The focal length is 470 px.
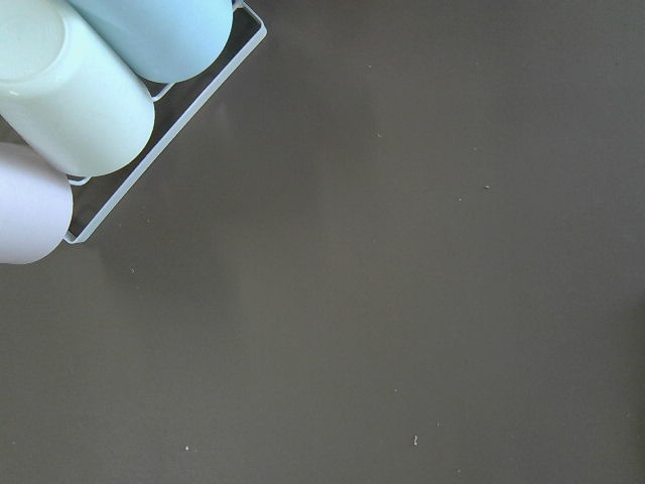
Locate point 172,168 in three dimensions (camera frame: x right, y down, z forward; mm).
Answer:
(-119, -60, 371)

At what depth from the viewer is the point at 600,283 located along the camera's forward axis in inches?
14.10

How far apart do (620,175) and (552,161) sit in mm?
51

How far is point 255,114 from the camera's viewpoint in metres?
0.364

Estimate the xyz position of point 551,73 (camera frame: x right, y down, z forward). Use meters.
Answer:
(0.170, -0.128, 0.348)

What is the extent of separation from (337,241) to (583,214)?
0.615 feet

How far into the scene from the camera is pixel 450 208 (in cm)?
36.1

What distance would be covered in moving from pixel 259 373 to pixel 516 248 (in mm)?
225

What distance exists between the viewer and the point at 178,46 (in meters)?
0.253

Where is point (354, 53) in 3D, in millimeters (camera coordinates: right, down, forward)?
(24, -145, 356)

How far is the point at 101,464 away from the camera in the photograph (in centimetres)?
39.5

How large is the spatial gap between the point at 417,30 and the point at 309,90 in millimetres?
92

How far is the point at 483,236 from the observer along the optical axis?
361 mm

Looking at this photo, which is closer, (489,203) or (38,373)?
(489,203)

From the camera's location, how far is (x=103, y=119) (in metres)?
0.249

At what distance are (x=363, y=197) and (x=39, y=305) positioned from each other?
11.03 inches

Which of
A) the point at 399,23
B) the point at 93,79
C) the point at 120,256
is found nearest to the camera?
the point at 93,79

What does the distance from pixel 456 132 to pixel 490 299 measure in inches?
5.18

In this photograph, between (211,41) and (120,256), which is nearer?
(211,41)

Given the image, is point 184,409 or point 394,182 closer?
point 394,182

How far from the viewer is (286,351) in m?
0.378

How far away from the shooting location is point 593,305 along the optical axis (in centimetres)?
36.0

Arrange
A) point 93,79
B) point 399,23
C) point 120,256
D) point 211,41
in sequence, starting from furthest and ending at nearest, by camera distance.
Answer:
1. point 120,256
2. point 399,23
3. point 211,41
4. point 93,79
